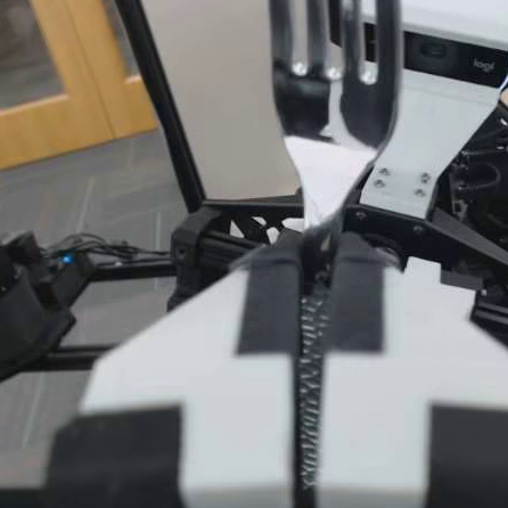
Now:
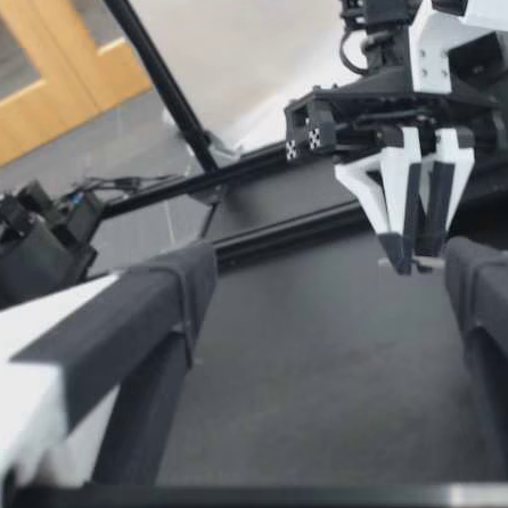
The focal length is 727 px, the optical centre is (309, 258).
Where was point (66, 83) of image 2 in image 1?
[88, 103]
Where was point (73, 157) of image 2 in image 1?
[77, 177]
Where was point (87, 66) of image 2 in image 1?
[112, 91]
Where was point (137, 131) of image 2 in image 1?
[146, 166]
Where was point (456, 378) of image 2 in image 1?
out of view
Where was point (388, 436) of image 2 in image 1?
out of view
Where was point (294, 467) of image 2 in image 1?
out of view
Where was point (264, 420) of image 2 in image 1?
out of view
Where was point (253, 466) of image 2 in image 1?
out of view
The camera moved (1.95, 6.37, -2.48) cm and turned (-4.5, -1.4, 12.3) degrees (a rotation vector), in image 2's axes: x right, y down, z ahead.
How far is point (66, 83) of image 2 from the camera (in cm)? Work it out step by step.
Same point in image 1: (88, 103)
Lens distortion: small
Corrected for the turn = (88, 103) rotated by (4.5, 1.4, -12.3) degrees = (69, 94)
Disparity in y = 94 - 83 = 11 px
Pixels from centre = 94 - 258 = -164 px
Depth = (focal length * move down - pixels from centre * move ahead) / disparity = (727 * 6.37 - (-164) * (-2.48)) / 11 = (4630.99 - 406.72) / 11 = 4224.27 / 11 = 384.0 cm
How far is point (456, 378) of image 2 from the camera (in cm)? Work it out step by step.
Same point in image 1: out of view, so can't triangulate
Depth ~ 48.8 cm
